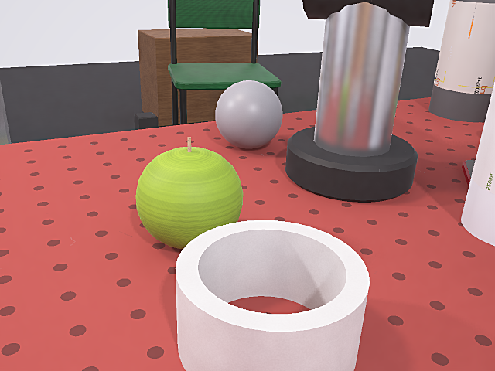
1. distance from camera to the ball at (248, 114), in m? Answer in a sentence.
In this image, the depth of the ball at (248, 114) is roughly 0.500 metres.
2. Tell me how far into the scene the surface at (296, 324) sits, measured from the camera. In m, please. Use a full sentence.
The distance from the camera to the surface at (296, 324) comes out to 0.210 metres.
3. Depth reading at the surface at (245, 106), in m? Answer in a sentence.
In camera coordinates, the surface at (245, 106) has a depth of 0.500 metres.
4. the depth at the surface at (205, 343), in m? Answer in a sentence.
The image puts the surface at (205, 343) at a depth of 0.223 metres.
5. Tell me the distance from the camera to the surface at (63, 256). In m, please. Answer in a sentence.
The camera sees the surface at (63, 256) at a depth of 0.337 metres.
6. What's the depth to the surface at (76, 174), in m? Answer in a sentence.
Looking through the camera, the surface at (76, 174) is about 0.465 metres away.
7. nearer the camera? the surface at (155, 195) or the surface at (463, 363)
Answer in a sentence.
Of the surface at (155, 195) and the surface at (463, 363), the lower depth value goes to the surface at (463, 363).
